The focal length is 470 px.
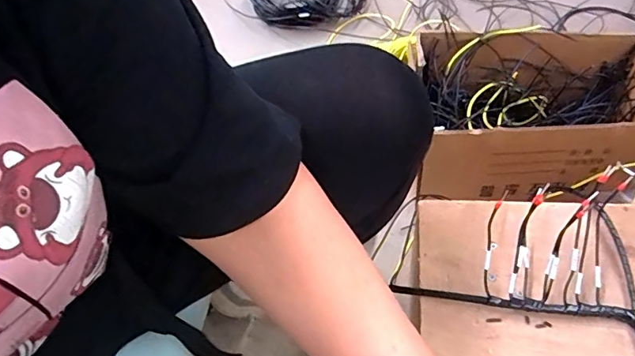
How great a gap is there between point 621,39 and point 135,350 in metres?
0.810

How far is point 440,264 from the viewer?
0.482m

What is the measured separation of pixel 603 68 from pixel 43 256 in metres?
0.838

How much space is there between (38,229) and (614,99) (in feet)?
2.747

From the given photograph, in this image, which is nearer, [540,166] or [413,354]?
[413,354]

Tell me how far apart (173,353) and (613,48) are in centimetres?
77.7

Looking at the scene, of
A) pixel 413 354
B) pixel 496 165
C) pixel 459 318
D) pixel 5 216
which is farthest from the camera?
pixel 496 165

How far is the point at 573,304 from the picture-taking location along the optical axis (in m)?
0.425

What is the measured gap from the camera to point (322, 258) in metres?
0.303

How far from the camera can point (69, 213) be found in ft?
0.749

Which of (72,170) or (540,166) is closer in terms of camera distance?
(72,170)

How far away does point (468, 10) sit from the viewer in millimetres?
1142

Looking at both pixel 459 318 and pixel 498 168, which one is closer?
pixel 459 318

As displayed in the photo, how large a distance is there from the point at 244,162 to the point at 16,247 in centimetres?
10.9

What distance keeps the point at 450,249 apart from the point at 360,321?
0.229 metres

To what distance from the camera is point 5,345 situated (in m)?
0.221

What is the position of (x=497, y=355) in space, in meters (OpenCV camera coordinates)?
(0.171, 0.169, 0.417)

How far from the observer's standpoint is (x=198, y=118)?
26.6 cm

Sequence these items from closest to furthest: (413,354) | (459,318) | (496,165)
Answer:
(413,354) → (459,318) → (496,165)

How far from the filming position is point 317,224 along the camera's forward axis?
0.312 metres

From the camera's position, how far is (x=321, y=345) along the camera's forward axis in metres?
0.307

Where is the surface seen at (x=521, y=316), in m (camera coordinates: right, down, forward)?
(0.203, 0.138, 0.435)

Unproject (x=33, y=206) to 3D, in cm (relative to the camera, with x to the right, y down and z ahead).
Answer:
(-10.9, 1.2, 21.3)
